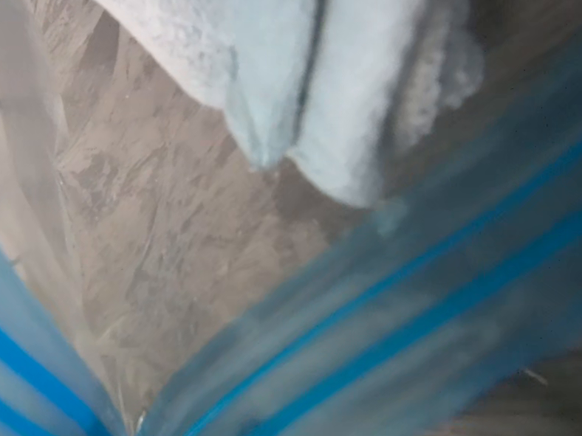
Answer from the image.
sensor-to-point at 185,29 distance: 0.10 meters.
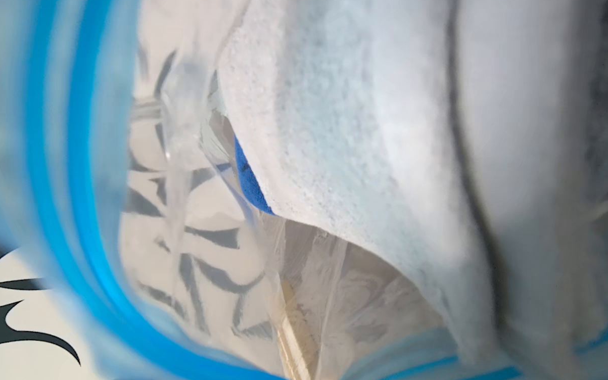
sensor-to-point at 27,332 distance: 0.54 meters.
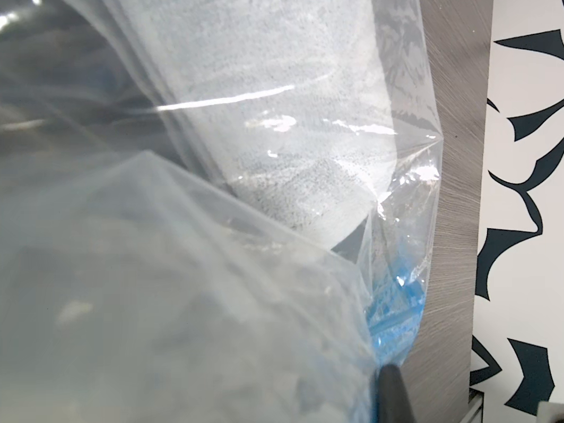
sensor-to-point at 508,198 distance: 0.54 meters.
